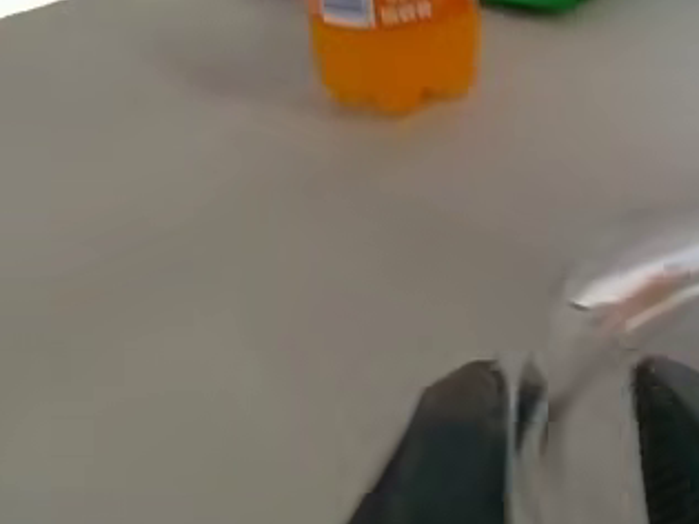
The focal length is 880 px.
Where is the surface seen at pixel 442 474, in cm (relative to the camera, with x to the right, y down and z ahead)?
(0.8, 1.8, 7.2)

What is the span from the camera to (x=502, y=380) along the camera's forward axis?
8.8cm

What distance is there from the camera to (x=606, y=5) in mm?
401

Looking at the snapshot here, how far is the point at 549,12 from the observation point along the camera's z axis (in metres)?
0.40

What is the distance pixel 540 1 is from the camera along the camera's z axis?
397 mm

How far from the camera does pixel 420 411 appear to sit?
0.08 meters

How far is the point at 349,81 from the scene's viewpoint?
323 millimetres

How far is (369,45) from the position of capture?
307 millimetres

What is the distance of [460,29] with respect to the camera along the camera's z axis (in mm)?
313

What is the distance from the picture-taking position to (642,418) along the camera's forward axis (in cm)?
8.2

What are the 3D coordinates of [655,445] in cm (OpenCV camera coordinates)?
(2.8, 1.7, 7.7)

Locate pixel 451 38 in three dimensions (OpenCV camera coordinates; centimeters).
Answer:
(3.7, -7.9, 31.3)
